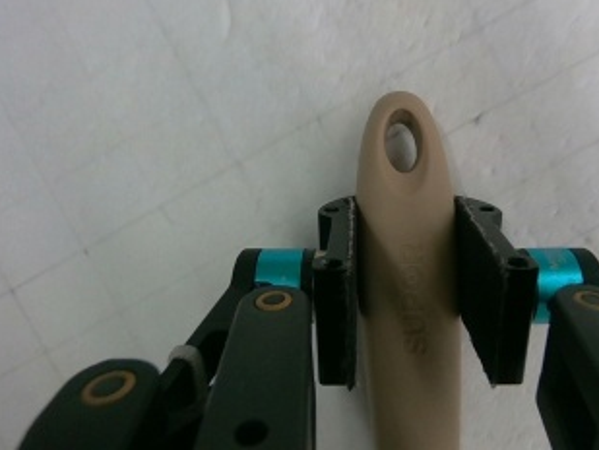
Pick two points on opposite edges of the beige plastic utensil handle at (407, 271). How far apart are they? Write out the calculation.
True size ≈ 1.7 cm
Opposite edges: (364, 273), (451, 269)
Size in pixels = √((451 - 364)² + (273 - 269)²) = 87 px
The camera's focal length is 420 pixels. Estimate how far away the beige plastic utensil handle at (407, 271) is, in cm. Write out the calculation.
Distance = focal length · true size / size in pixels = 420 · 1.7 / 87 = 8.2 cm
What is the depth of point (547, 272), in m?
0.075
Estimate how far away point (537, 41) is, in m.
0.106
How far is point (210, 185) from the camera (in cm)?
11.1
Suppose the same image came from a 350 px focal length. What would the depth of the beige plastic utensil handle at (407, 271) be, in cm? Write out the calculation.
Distance = focal length · true size / size in pixels = 350 · 1.7 / 87 = 6.8 cm
